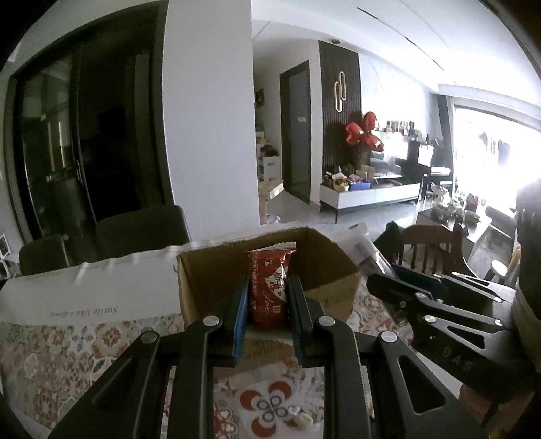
The surface at [239, 272] and the surface at [98, 241]: which is further from the camera?
surface at [98, 241]
The surface at [238, 246] and the surface at [352, 211]: which is further from the camera?
surface at [352, 211]
The surface at [199, 207] and the surface at [360, 123]: which is further from the camera?
surface at [360, 123]
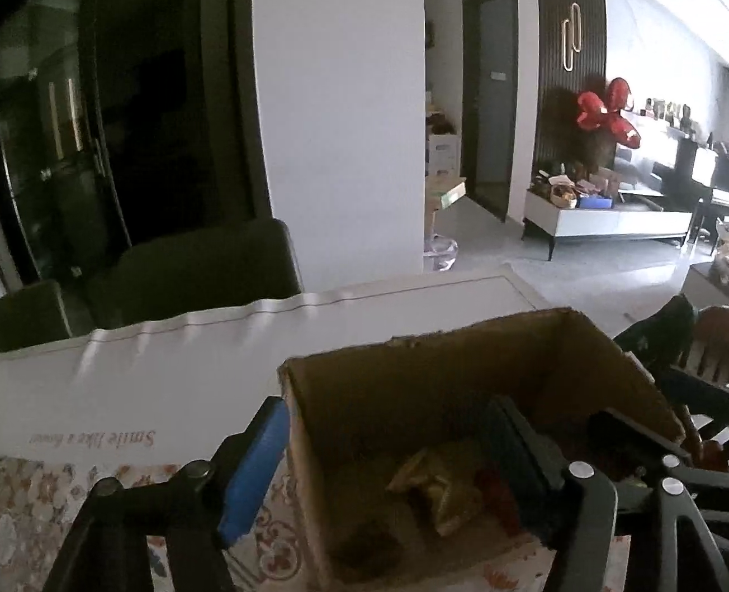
The surface at [274, 39] and the surface at [451, 39]: which is further from the camera?
surface at [451, 39]
The surface at [369, 239] and the surface at [363, 21]: which is further from the camera?
surface at [369, 239]
The surface at [646, 472] and the surface at [425, 233]: which is further from the camera?
surface at [425, 233]
